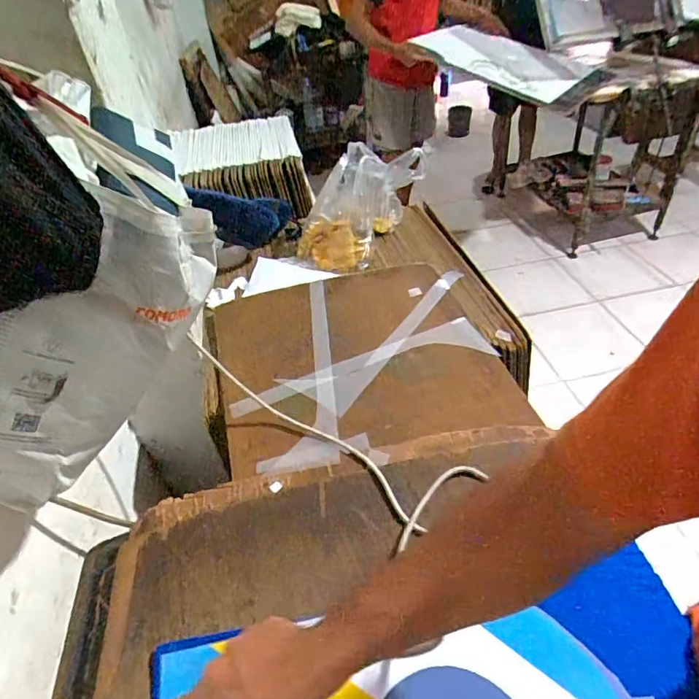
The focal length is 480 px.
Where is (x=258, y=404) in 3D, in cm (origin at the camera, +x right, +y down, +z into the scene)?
(-13.8, 8.4, 73.2)

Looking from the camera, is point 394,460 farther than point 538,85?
No

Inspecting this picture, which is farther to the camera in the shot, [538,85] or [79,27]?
[538,85]

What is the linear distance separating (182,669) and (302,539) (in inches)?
7.04

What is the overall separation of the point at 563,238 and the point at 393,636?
8.281 ft

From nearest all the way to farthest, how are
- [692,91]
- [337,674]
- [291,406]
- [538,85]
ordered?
[337,674]
[291,406]
[538,85]
[692,91]

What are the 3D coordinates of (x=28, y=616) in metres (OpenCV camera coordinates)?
(-0.353, 0.293, 0.530)

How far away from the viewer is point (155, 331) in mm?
401

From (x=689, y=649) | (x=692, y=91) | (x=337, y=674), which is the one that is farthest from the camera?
(x=692, y=91)

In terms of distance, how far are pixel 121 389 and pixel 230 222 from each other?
0.740 metres

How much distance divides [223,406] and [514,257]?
2095 millimetres

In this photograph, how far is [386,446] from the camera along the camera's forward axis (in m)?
0.685

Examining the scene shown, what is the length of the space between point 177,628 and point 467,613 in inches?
14.29

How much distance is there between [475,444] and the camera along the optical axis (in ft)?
2.223

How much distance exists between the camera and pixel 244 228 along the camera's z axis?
3.623 feet

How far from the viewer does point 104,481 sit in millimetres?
771

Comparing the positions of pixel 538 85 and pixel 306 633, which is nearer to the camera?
pixel 306 633

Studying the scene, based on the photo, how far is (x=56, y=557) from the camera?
2.000ft

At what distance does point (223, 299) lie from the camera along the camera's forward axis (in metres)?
0.975

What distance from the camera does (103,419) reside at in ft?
1.396

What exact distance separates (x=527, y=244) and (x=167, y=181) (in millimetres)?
2453

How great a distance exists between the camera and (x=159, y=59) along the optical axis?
199.6 centimetres

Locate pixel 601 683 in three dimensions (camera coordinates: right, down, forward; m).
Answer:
(0.241, 0.319, 0.460)
